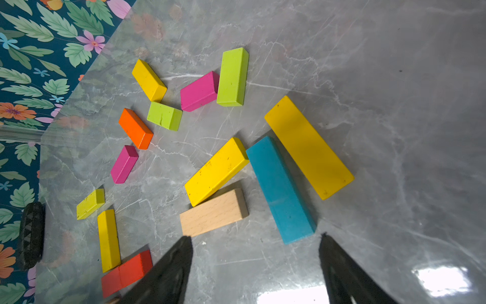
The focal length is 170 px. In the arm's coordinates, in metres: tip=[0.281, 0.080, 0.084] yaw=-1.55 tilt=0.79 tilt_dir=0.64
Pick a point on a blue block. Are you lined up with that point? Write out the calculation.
Blue block: at (279, 189)
Spot straight below the gripper: (285, 221)
Error right in the picture ≈ -0.004 m
Error up in the picture ≈ 0.025 m
Picture right, in the arm's axes = (cos(yaw), sin(yaw)) = (cos(-1.55), sin(-1.55)) = (0.021, -1.000)
Picture up, in the arm's axes = (-sin(yaw), cos(yaw)) = (1.000, 0.021)
Move = error right × picture right + error up × picture up = -0.004 × (0.021, -1.000) + 0.025 × (1.000, 0.021) = (0.025, 0.005) m
Target = tip + move = (0.281, 0.080) + (0.025, 0.005) = (0.306, 0.085) m
Length of the move = √(0.025² + 0.005²) = 0.025 m
Lined up (within 0.02 m)? 0.025 ≥ 0.02, so no
